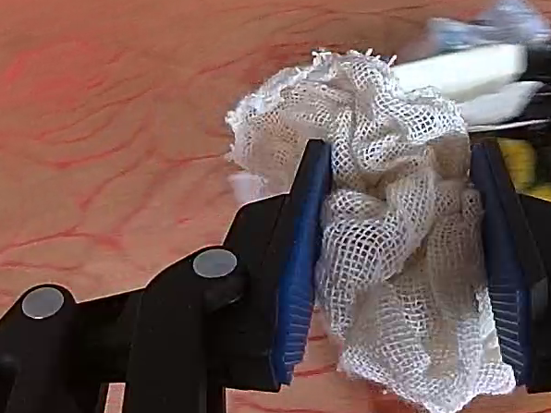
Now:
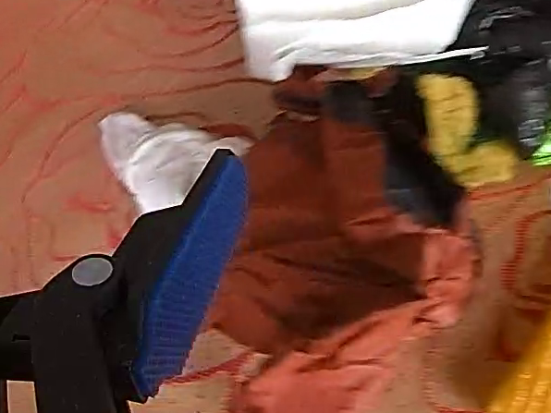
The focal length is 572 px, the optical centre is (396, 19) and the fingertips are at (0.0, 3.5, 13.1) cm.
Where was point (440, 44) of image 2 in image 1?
[508, 118]
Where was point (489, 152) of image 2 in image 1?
[542, 193]
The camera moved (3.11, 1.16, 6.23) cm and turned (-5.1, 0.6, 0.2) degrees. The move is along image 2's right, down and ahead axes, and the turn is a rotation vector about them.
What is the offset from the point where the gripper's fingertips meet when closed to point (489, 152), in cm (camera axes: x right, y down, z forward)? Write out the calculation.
Same point in image 1: (542, 193)
Lens distortion: too large to triangulate
Depth ≈ 17.6 cm
Right of the camera = (x - centre x) · depth / focal length = (489 - 396) · 17.6 / 572 = 2.9 cm
Down from the camera = (y - centre y) · depth / focal length = (152 - 19) · 17.6 / 572 = 4.1 cm
From the fingertips = (right, down, depth) - fingertips = (2.9, 4.1, 17.6) - (0.0, 3.5, 13.1) = (2.9, 0.6, 4.5) cm
Between the fingers? no
